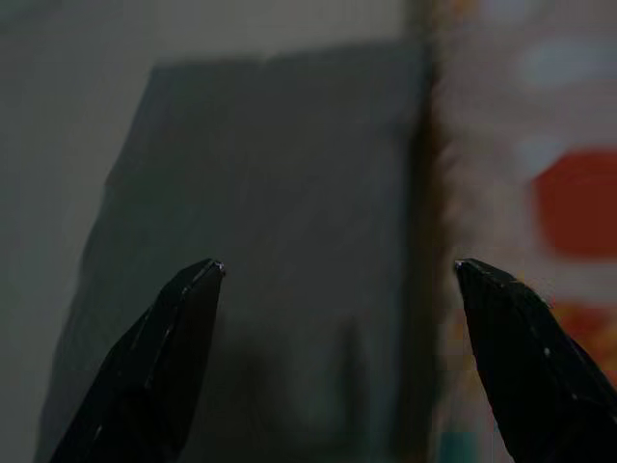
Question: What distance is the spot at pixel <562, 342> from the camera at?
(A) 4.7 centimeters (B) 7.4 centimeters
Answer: B

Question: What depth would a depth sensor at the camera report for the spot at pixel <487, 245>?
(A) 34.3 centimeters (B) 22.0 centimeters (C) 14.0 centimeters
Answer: B

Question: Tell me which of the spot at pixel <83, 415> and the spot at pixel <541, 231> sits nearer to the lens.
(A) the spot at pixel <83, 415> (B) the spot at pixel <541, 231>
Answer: A

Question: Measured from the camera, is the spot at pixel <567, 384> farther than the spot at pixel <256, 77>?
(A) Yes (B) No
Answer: B

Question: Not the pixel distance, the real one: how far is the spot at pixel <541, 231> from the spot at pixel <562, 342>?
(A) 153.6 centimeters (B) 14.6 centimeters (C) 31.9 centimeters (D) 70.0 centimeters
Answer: B

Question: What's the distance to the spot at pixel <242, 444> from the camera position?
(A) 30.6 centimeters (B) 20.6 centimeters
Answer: B

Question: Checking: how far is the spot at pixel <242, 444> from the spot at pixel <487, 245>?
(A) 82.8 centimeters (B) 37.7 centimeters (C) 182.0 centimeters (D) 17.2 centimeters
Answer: D

